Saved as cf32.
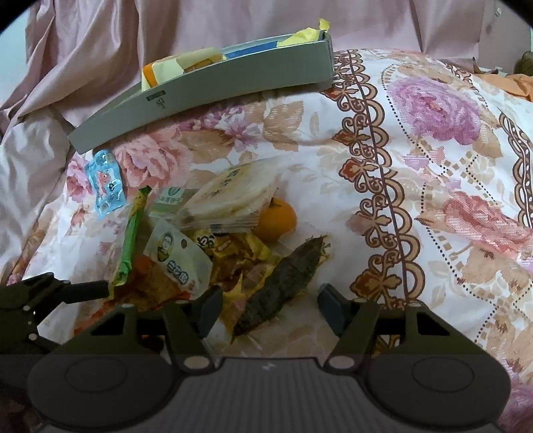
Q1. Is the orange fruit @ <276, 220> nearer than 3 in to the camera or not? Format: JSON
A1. {"answer": false}

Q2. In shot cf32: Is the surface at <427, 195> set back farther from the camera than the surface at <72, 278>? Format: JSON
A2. {"answer": false}

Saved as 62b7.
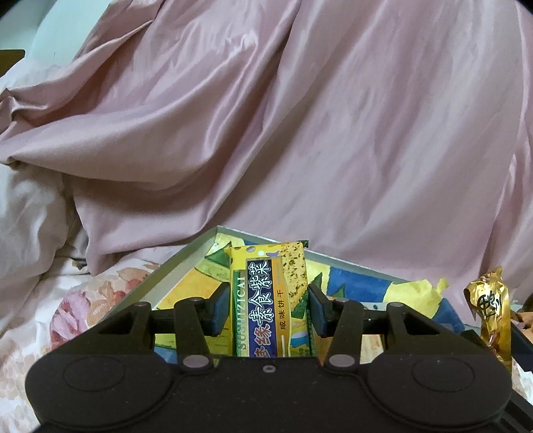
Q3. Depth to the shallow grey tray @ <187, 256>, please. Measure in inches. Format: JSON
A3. {"answer_in": 11.2}

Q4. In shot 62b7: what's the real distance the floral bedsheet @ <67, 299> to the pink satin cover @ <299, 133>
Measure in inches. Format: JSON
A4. {"answer_in": 16.6}

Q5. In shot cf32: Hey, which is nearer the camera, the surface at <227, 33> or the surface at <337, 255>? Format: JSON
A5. {"answer": "surface at <337, 255>"}

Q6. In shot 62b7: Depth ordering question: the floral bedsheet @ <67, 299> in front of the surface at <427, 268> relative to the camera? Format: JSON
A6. {"answer": true}

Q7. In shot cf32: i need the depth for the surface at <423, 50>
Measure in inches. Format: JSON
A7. {"answer_in": 13.8}

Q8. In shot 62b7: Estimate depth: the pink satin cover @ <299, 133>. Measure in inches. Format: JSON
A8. {"answer_in": 16.0}

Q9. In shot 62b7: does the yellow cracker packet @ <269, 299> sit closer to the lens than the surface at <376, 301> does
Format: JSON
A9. {"answer": true}

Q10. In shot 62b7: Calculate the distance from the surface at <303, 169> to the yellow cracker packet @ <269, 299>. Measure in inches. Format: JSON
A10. {"answer_in": 12.7}

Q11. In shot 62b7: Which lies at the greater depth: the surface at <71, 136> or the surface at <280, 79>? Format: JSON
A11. {"answer": "surface at <280, 79>"}

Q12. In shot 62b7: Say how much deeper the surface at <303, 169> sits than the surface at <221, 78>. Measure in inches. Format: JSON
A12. {"answer_in": 5.9}

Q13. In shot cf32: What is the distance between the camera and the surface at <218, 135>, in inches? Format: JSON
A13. {"answer_in": 9.3}

